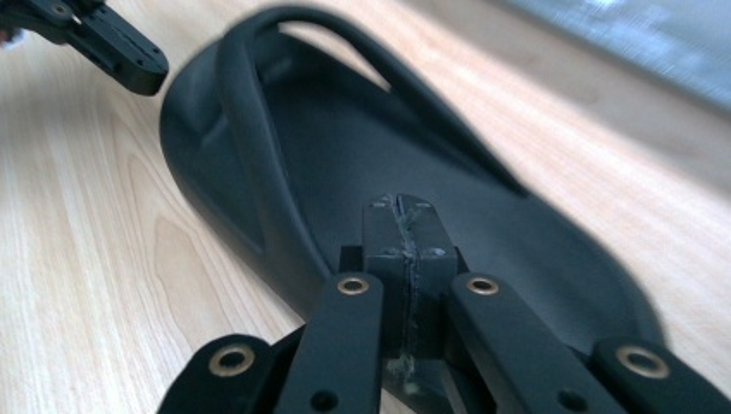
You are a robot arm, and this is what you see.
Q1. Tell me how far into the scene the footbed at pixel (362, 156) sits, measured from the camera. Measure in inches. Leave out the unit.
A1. 7.8

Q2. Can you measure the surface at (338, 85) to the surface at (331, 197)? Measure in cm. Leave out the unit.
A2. 7.5

